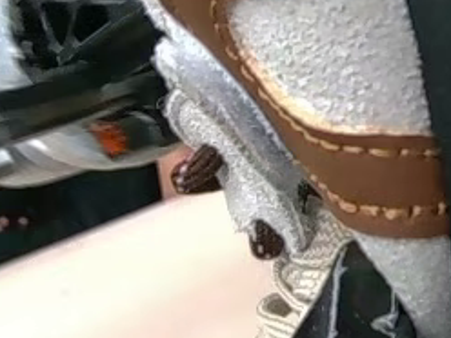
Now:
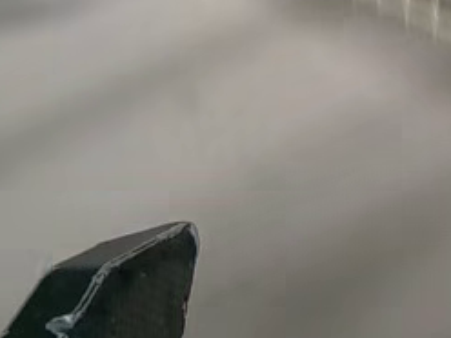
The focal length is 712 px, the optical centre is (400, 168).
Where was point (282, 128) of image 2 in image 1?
out of view
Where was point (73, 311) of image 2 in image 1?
on the gripper
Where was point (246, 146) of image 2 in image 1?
out of view
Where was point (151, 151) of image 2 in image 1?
out of view
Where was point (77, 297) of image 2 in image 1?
on the gripper
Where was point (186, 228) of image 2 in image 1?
on the gripper
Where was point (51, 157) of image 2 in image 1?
out of view
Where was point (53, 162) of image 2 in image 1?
out of view
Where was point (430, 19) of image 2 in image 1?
out of view
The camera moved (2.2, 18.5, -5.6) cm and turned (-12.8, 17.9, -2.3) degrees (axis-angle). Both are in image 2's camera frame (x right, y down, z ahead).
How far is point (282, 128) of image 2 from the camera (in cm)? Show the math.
Match in image 1: out of view, so can't triangulate
Depth by eye ≈ 23.4 cm
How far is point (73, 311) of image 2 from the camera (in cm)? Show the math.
Match in image 1: it moves with the camera, so can't triangulate
Depth by eye ≈ 6.8 cm
